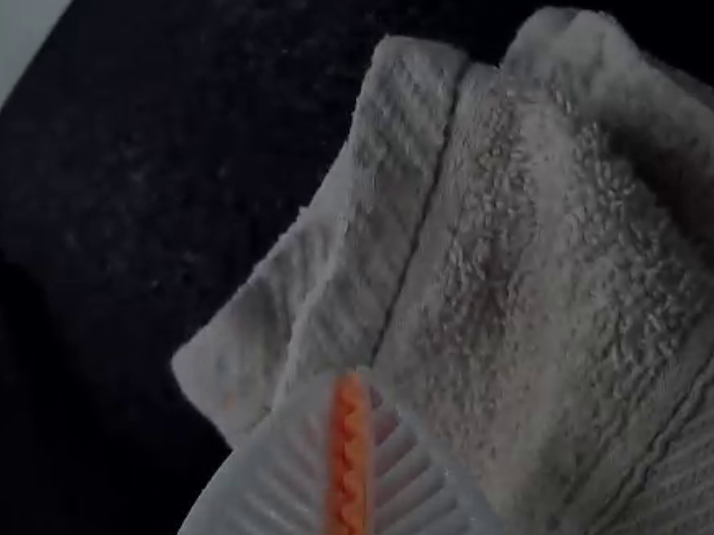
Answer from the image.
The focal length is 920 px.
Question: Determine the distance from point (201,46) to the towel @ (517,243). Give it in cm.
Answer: About 17.3 centimetres.

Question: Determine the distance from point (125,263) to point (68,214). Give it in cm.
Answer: About 5.2 centimetres.

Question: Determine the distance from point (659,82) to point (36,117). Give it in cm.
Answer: About 29.7 centimetres.

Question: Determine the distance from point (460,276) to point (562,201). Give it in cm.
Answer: About 2.4 centimetres.

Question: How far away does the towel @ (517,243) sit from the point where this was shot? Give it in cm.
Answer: About 15.8 centimetres.

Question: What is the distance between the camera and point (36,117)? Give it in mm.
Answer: About 370 millimetres.

